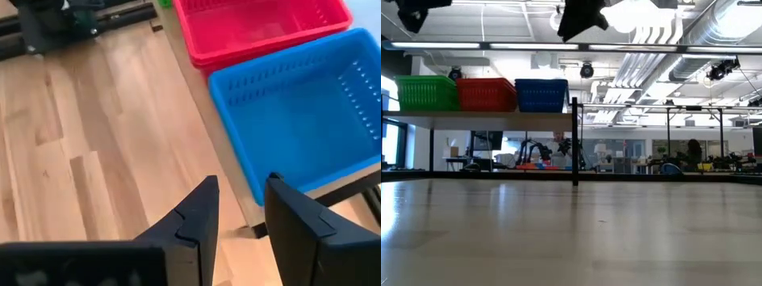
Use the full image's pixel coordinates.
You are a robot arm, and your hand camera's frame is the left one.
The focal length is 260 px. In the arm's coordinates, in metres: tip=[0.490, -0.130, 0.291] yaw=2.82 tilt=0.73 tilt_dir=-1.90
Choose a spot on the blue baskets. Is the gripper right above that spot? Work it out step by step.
Blue baskets: pixel (318, 101)
Where the gripper would land: (226, 228)
Gap right in the picture ≈ 0.101 m
Gap up in the picture ≈ 0.127 m
Picture right, in the arm's axes = (cos(yaw), sin(yaw)) = (cos(2.82), sin(2.82)) = (-0.949, 0.316)
Picture up, in the arm's axes = (-sin(yaw), cos(yaw)) = (-0.316, -0.949)
Move = gap right × picture right + gap up × picture up = 0.101 × (-0.949, 0.316) + 0.127 × (-0.316, -0.949) = (-0.136, -0.089) m
Goal = tip + move = (0.490, -0.130) + (-0.136, -0.089) = (0.354, -0.219) m
Distance to move = √((-0.136)² + (-0.089)²) = 0.163 m
Lined up (within 0.02 m)? 0.163 ≥ 0.02, so no
